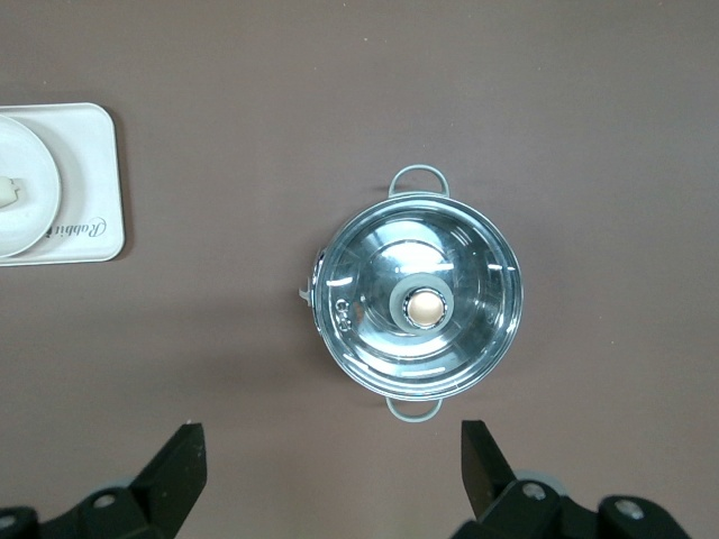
Is the pot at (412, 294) right of the gripper or left of it? Reply in plain English. Answer: Right!
What's the approach distance from the fingertips to the pot? In inches, please. Reply in plain English. Answer: Looks like 11.5 inches.
